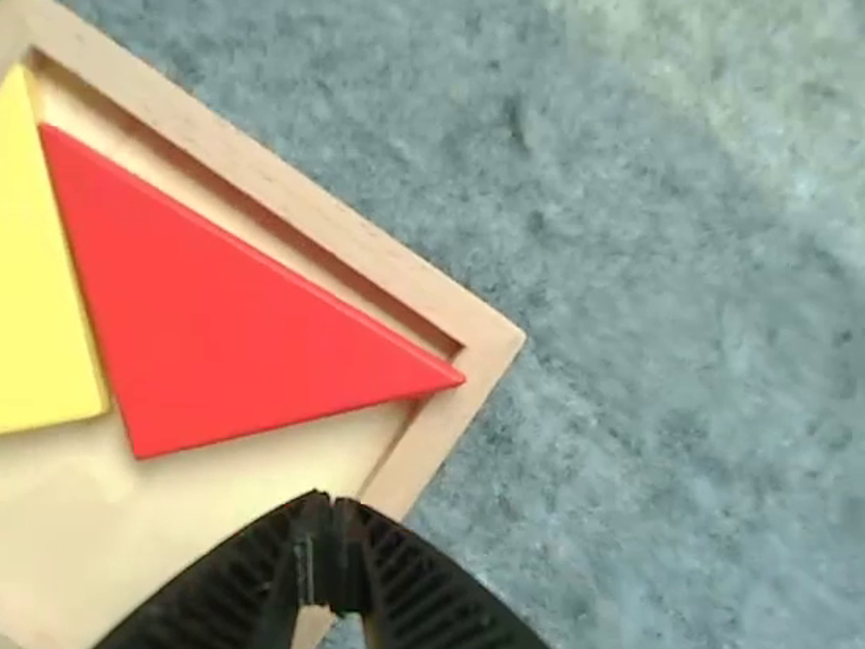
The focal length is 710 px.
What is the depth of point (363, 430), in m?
0.15
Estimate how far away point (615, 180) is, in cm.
15.0
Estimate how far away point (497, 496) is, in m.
0.15
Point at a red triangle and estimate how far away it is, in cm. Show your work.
Pixel: (222, 345)
Edge pixels: (134, 449), (255, 249)
Apparent span = sqrt((255 - 134)^2 + (449 - 249)^2) = 234 px
Actual span ≈ 4.5 cm
Depth = focal length * actual span / apparent span = 710 * 4.5 / 234 = 13.7 cm
